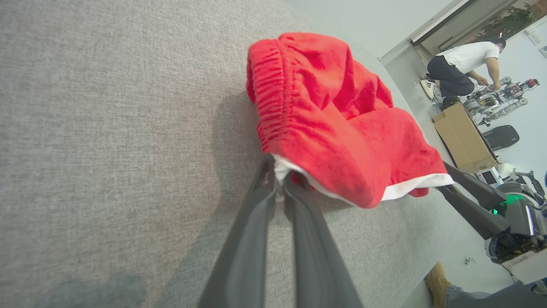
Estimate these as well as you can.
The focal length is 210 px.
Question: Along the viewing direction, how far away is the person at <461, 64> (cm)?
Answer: 237.0

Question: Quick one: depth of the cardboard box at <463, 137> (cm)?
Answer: 191.7

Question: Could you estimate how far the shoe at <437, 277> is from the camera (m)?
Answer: 0.810

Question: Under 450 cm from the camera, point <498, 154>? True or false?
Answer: true

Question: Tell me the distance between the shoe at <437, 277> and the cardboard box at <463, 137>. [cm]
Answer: 170.5

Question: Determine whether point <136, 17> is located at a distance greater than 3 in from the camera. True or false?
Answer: true

